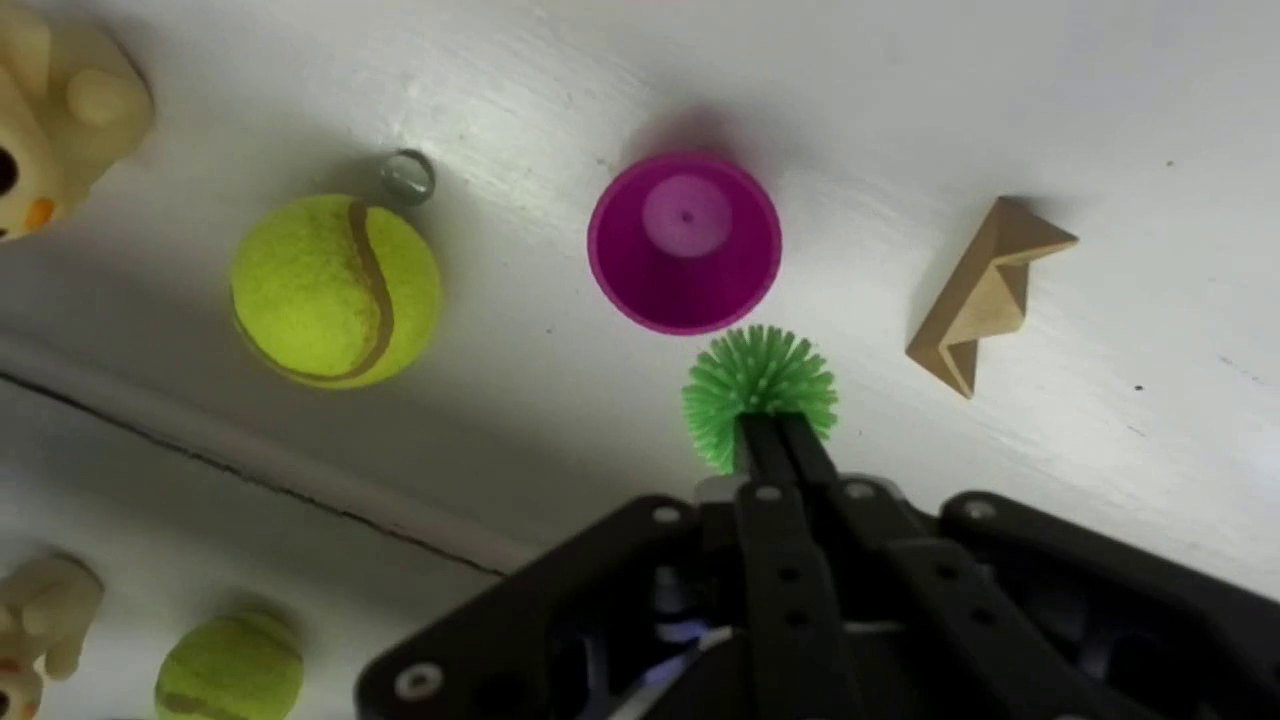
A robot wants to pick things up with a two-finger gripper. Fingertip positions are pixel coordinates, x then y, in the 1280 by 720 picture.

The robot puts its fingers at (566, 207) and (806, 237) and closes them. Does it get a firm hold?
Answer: Yes

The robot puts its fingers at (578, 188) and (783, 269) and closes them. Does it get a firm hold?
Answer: Yes

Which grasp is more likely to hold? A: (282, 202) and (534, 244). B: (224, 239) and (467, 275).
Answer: B

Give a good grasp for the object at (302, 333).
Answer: [[240, 185], [447, 368]]

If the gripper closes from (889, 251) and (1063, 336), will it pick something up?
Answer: Yes

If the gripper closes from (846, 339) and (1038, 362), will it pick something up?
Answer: Yes

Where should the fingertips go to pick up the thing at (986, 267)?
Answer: [[922, 274], [1038, 314]]

